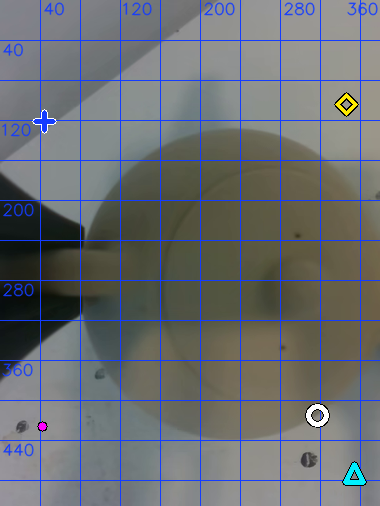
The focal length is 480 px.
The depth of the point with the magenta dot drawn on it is 25.7cm.
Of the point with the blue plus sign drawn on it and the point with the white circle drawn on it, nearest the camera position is the point with the white circle drawn on it.
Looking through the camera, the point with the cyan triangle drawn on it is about 18.4cm away.
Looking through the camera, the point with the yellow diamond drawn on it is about 24.5cm away.
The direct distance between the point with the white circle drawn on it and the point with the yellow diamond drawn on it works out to 15.1cm.
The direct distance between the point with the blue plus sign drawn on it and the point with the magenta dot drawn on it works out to 19.4cm.
